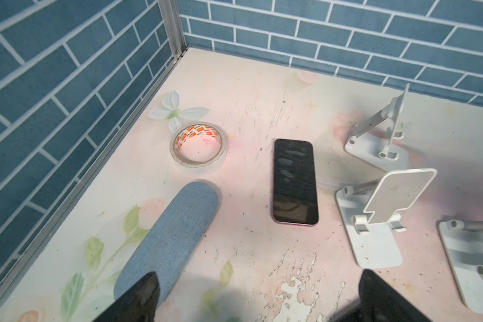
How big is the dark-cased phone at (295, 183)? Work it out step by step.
Actual span ≈ 14.5 cm
Edges: (294, 224), (297, 140)
Apparent span = √((297 − 294)² + (224 − 140)²) = 84 px
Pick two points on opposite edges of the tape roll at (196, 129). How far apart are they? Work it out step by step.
Actual span ≈ 9.7 cm
Edges: (197, 175), (199, 122)
Apparent span = √((199 − 197)² + (175 − 122)²) = 53 px
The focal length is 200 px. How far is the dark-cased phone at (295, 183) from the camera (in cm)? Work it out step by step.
Distance = focal length × actual span ÷ apparent span = 200 × 14.5 ÷ 84 = 34.5 cm
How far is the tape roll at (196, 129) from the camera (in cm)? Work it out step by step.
Distance = focal length × actual span ÷ apparent span = 200 × 9.7 ÷ 53 = 36.6 cm
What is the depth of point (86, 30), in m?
0.328
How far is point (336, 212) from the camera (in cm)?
32.3
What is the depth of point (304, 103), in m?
0.449
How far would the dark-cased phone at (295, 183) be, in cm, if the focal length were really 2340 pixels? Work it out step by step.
Distance = focal length × actual span ÷ apparent span = 2340 × 14.5 ÷ 84 = 403.9 cm
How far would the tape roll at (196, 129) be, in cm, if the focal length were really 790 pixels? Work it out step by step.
Distance = focal length × actual span ÷ apparent span = 790 × 9.7 ÷ 53 = 144.6 cm
